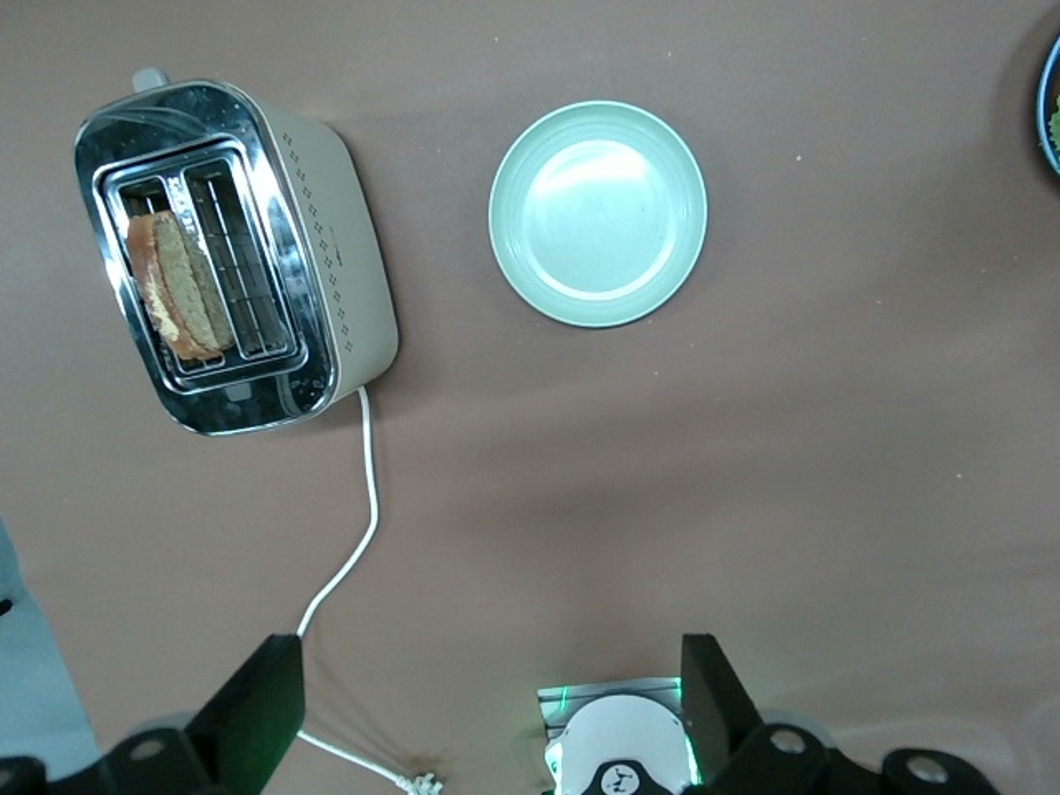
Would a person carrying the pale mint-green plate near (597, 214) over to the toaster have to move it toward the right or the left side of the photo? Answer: left
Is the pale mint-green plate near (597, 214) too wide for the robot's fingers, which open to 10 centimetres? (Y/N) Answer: Y
